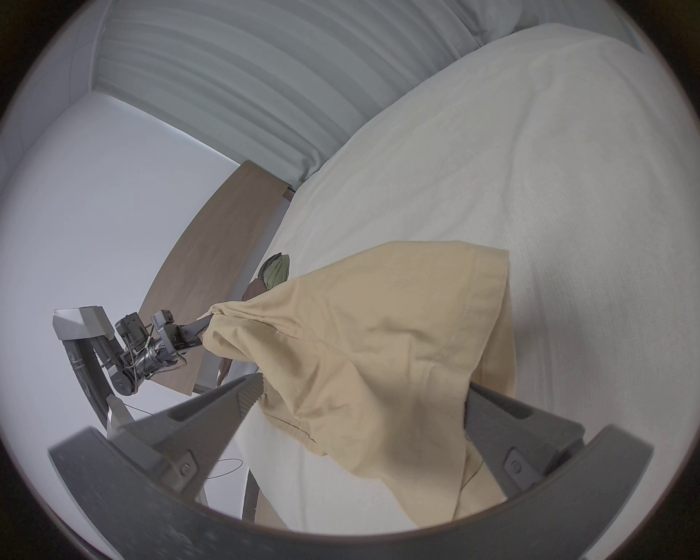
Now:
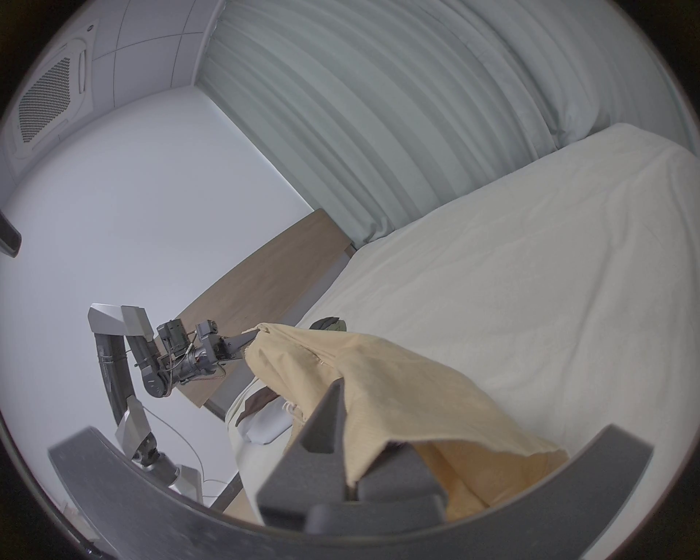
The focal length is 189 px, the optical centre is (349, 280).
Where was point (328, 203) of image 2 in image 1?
[253, 153]
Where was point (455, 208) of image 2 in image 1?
[380, 119]
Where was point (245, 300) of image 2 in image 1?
[194, 275]
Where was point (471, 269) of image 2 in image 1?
[391, 156]
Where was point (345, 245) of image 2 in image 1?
[282, 190]
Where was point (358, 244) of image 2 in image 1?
[295, 185]
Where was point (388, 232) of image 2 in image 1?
[321, 164]
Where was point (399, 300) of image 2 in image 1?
[329, 211]
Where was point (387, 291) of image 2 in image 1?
[320, 210]
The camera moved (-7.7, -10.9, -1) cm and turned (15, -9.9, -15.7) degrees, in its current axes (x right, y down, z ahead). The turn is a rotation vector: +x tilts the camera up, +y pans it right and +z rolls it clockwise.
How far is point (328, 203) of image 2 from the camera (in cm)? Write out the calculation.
Same point in image 1: (253, 153)
Lens distortion: too large to triangulate
Estimated depth ≈ 137.1 cm
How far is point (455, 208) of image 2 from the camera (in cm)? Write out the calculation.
Same point in image 1: (380, 119)
Lens distortion: too large to triangulate
Estimated depth ≈ 82.7 cm
